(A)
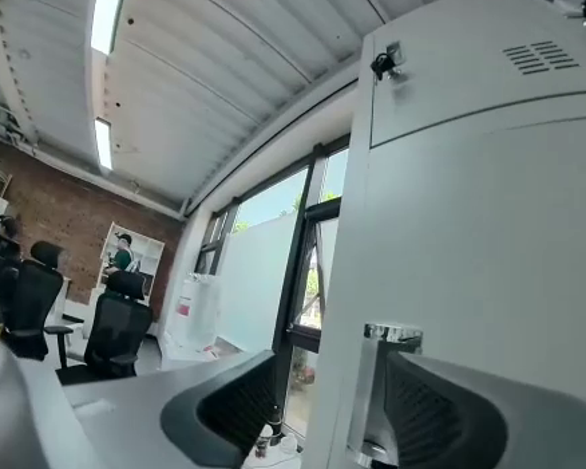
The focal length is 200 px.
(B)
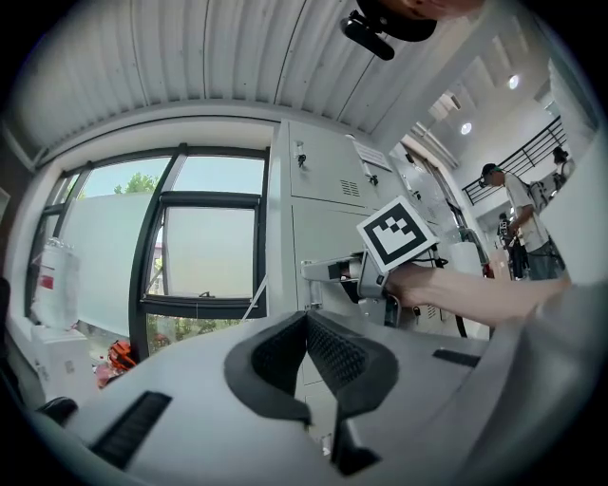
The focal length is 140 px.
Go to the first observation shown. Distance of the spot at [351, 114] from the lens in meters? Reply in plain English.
1.37m or so.
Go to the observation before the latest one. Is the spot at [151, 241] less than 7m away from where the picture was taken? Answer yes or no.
yes
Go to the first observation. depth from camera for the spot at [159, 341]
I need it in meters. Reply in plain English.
I'd estimate 3.36m.
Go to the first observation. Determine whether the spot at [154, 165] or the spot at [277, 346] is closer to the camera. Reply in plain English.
Should be the spot at [277, 346].
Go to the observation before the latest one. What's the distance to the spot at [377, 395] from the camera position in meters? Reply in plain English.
The camera is 0.10m from the spot at [377, 395].
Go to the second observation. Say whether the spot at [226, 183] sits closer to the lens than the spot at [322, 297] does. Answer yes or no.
no
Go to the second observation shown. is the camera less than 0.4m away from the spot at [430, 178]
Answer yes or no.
no
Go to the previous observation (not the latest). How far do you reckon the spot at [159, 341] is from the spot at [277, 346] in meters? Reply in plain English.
It comes to 3.61m.
